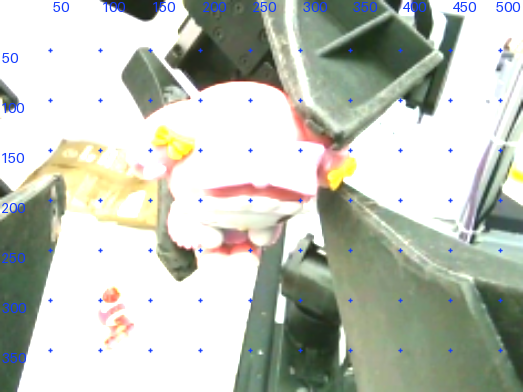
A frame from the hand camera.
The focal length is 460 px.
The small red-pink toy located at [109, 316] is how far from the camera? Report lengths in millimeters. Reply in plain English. I'd estimate 526 millimeters.
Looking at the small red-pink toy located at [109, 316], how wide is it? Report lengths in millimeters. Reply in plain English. I'd estimate 49 millimeters.
